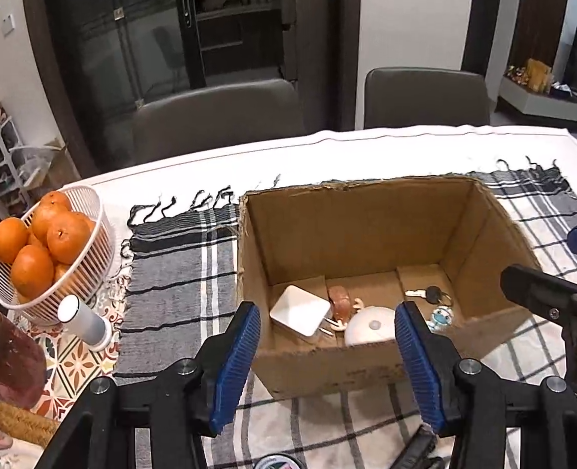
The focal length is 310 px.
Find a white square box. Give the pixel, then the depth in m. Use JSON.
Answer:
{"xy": [300, 311], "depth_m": 0.312}

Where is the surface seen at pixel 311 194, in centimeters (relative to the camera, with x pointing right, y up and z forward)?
(2.0, 3.5, 26.8)

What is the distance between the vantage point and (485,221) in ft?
0.842

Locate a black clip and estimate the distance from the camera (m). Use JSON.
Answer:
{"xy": [410, 458], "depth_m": 0.204}

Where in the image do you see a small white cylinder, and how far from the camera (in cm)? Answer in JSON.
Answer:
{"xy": [83, 322], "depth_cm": 30.1}

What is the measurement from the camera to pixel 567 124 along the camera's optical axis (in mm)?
1877

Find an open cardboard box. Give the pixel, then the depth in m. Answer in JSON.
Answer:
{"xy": [371, 215], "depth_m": 0.292}

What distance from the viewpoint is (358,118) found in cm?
148.0

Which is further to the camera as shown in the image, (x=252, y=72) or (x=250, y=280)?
(x=252, y=72)

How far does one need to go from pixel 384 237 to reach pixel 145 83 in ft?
4.869

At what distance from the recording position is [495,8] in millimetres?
1751

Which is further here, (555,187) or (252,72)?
(252,72)

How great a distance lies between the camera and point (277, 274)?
1.157ft

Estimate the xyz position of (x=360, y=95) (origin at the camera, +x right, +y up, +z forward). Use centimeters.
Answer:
(34.2, 69.0, 138.4)

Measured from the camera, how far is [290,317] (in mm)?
310

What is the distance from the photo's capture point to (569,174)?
1.592 ft

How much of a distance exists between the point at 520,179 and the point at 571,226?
14.6 centimetres

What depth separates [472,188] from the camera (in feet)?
0.875

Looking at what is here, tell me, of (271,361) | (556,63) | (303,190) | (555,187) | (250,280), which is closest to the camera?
(271,361)

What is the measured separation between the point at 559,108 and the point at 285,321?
9.925 feet

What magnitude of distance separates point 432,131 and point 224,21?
9.422 feet
